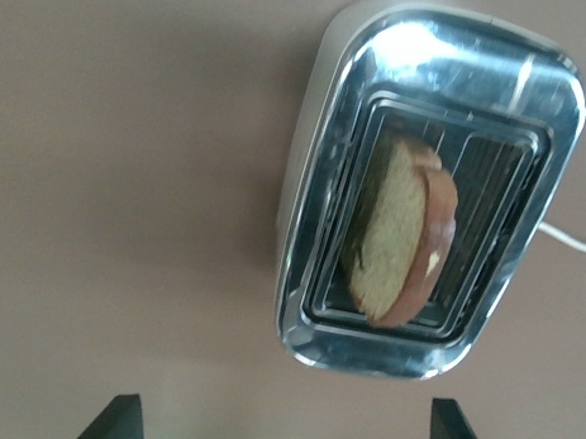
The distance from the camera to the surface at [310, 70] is 43.9cm.
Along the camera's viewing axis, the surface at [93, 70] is 43.9cm out.
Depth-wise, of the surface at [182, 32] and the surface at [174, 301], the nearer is the surface at [182, 32].
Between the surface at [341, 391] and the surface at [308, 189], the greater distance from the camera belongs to the surface at [341, 391].
